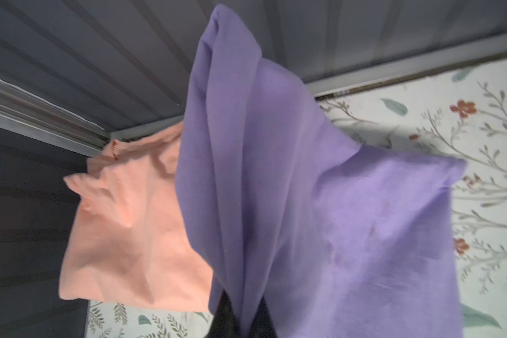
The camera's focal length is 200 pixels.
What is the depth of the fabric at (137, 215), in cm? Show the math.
Real size: about 23.0 cm
Opposite edges: (134, 306), (141, 138)
Size in the image = sqrt((141 - 134)^2 + (306 - 138)^2) = 168 px
Depth = focal length * real size / size in the image = 200 * 23.0 / 168 = 27.4 cm
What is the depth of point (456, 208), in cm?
18.6
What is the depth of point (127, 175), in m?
0.29
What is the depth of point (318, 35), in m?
0.22
